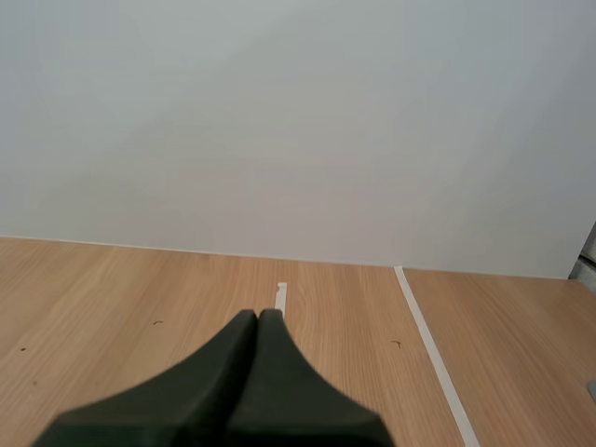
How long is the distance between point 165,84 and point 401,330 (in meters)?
0.389

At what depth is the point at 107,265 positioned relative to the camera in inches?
18.42

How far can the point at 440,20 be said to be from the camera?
38.2cm

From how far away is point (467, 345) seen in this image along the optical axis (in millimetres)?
392

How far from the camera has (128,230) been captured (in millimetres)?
502

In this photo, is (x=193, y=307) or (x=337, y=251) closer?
(x=193, y=307)

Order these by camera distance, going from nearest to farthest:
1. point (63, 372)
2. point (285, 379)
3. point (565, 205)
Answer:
point (285, 379)
point (63, 372)
point (565, 205)

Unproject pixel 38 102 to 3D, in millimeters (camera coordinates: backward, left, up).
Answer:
(-423, 312, 146)

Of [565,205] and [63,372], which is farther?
[565,205]

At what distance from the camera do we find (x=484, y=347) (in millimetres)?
390

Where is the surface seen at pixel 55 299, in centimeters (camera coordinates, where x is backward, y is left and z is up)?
(-40.2, 27.8, -8.2)

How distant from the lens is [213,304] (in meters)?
0.416

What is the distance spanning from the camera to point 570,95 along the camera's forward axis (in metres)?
0.418

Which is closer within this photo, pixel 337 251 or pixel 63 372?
pixel 63 372

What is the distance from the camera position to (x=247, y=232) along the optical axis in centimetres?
50.2

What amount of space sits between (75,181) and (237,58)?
26.9 cm

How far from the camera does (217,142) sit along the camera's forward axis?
0.443 m

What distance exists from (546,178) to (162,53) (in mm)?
494

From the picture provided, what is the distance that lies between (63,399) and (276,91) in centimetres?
36.2

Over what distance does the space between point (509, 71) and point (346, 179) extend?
220 mm

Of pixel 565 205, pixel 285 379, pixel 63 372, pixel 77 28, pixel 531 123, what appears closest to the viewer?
pixel 285 379

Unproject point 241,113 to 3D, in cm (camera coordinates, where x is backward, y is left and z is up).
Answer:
(-42.7, 7.1, 13.4)

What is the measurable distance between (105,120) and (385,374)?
42.5 centimetres
